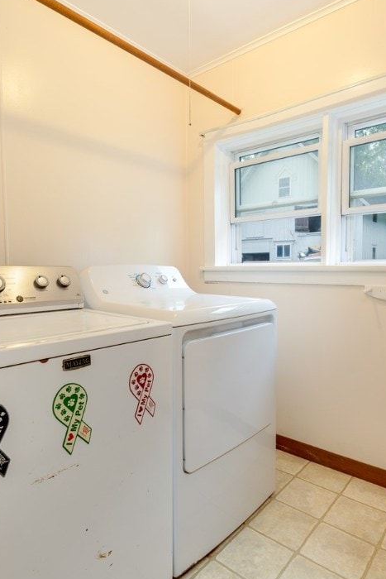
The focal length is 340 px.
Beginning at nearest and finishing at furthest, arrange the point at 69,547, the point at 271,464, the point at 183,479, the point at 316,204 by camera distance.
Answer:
1. the point at 69,547
2. the point at 183,479
3. the point at 271,464
4. the point at 316,204

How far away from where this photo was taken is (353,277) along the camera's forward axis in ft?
5.87

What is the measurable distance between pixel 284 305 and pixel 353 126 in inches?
42.7

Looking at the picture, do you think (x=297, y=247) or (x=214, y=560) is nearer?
(x=214, y=560)

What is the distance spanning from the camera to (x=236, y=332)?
1435 mm

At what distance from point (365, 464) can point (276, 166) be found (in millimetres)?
1836

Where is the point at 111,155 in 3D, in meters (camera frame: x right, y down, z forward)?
(-0.48, -0.78, 2.03)

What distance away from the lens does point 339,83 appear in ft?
5.86

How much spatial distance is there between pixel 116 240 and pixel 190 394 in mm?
1174

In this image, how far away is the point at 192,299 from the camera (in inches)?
65.9

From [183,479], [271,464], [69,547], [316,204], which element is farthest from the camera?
[316,204]

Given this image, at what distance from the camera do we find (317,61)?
6.11 ft

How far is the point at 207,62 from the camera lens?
2.33 m

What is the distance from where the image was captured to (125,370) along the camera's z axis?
1.02 metres

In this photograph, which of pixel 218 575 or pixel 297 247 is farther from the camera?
pixel 297 247

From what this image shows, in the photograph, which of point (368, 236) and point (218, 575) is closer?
point (218, 575)

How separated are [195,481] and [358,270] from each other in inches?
50.1

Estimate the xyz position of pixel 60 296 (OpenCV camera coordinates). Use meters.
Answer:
(-0.58, 0.03, 1.53)

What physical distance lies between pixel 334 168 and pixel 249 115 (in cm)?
66

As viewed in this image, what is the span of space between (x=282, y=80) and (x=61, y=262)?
1644 mm

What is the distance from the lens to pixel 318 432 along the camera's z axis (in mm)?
1973

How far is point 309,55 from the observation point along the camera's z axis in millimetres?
1891

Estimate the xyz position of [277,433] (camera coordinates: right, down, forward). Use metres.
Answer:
(0.54, 0.91, 2.16)
